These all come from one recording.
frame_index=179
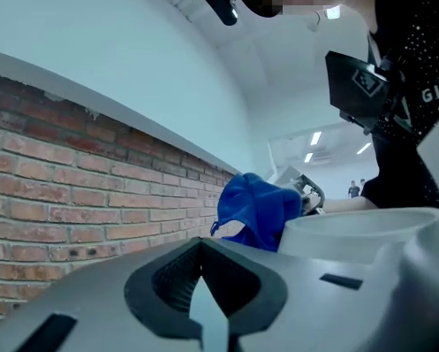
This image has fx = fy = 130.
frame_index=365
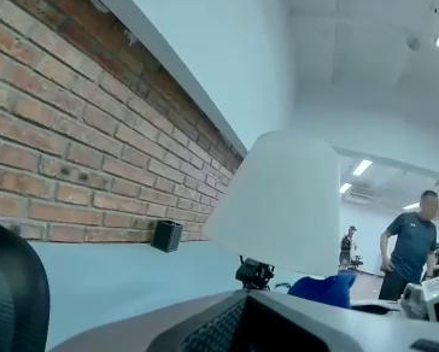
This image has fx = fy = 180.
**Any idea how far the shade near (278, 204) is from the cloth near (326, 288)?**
13.5 cm.

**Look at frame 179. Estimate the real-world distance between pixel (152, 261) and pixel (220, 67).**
179.9 cm.

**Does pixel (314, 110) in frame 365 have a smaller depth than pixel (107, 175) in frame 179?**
No.

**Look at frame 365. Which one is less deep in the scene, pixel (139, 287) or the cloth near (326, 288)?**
The cloth near (326, 288).

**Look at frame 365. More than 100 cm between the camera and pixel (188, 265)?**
No.

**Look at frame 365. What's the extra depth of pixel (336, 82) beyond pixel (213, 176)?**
106.0 cm.

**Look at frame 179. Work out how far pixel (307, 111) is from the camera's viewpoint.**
184.0 cm.

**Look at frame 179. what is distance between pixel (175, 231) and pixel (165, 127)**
50.3 cm.

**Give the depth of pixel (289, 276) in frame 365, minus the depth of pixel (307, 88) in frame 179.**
-105.8 cm.

